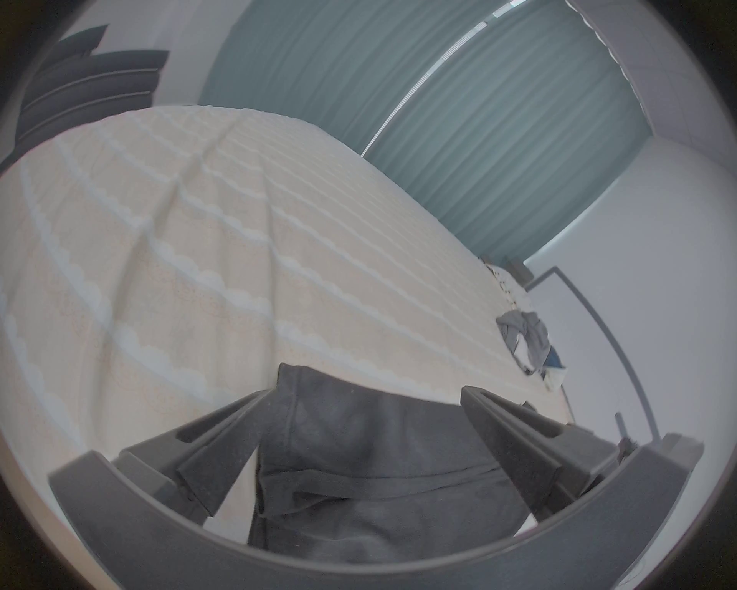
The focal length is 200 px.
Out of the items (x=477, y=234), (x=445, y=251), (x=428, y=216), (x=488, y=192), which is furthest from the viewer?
(x=477, y=234)

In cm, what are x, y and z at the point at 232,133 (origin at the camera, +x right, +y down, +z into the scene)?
(-28.4, -33.7, 29.3)

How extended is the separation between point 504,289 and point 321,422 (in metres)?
1.40

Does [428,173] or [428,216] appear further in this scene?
[428,173]

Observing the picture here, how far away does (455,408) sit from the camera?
21.4cm

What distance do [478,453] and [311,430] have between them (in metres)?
0.22

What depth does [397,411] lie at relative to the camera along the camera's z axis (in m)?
0.16

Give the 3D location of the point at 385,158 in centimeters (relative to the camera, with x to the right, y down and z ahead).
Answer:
(12.8, -98.5, 125.8)

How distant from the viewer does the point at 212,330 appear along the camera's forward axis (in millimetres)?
120

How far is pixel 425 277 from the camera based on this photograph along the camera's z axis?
0.42 metres

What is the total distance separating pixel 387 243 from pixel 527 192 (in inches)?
63.43

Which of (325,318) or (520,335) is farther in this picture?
(520,335)

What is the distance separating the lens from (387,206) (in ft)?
1.97

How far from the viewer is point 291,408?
111 mm

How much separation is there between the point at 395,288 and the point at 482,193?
1501 millimetres

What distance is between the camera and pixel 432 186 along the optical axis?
4.393 feet

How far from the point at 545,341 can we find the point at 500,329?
171mm

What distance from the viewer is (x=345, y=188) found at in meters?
0.47

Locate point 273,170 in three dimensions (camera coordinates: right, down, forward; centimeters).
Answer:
(-16.9, -22.2, 30.1)

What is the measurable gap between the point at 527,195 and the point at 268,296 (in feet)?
6.18

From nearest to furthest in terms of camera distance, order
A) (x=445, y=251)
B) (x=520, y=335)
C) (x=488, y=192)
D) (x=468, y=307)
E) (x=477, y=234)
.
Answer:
(x=468, y=307), (x=520, y=335), (x=445, y=251), (x=488, y=192), (x=477, y=234)

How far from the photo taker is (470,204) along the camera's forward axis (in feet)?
4.52
